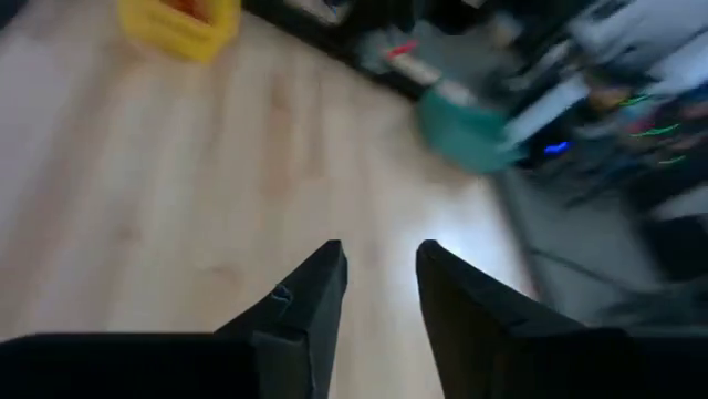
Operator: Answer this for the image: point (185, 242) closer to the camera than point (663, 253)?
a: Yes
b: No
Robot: a
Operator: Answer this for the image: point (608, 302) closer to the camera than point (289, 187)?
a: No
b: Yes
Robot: a
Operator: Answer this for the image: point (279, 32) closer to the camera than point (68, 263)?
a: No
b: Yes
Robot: a
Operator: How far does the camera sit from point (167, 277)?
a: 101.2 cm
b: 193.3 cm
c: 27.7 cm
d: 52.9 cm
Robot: c
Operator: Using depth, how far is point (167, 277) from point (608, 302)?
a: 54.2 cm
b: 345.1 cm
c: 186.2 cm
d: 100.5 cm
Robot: b
